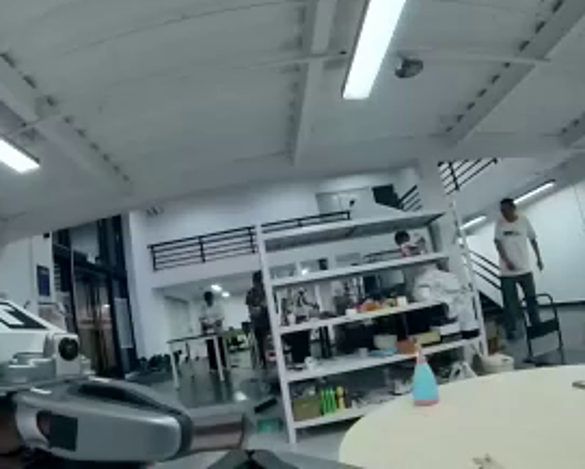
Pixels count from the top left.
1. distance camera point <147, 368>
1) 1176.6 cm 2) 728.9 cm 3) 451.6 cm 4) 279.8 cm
3
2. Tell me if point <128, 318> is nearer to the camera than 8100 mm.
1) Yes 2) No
1
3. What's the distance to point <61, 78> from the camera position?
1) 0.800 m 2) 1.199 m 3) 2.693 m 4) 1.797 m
4
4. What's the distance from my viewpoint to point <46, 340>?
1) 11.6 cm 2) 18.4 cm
2
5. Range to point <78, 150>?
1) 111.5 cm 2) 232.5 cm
2
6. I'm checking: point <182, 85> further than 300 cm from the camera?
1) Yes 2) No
2
